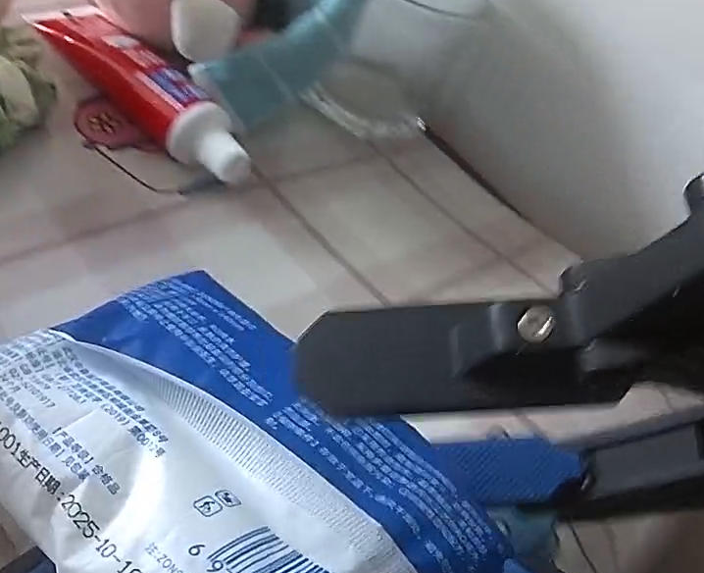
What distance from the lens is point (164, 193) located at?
267 millimetres

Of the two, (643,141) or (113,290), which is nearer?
(113,290)

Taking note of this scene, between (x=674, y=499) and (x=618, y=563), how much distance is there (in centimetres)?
8.1

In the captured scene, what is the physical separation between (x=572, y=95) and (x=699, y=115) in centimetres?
6.3

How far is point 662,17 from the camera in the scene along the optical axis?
0.29 metres

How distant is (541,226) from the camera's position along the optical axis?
360 millimetres

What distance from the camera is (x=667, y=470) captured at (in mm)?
162

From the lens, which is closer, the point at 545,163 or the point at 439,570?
the point at 439,570

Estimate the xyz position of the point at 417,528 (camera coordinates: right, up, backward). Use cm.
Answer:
(1.2, -4.1, -12.0)

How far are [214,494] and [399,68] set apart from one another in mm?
247

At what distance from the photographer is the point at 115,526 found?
11.2 cm

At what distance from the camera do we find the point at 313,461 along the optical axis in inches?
4.92

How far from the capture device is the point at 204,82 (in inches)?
11.01

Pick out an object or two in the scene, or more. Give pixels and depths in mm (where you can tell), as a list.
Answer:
- checked tablecloth (360, 211): 300 mm
- toothpaste tube (140, 83): 279 mm
- glass jar (410, 33)

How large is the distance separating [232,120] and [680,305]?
0.739 feet

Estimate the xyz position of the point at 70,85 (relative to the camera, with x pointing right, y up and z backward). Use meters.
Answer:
(-0.119, 0.089, -0.294)

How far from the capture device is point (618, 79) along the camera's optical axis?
313 millimetres

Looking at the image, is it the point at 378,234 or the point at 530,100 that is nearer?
the point at 378,234
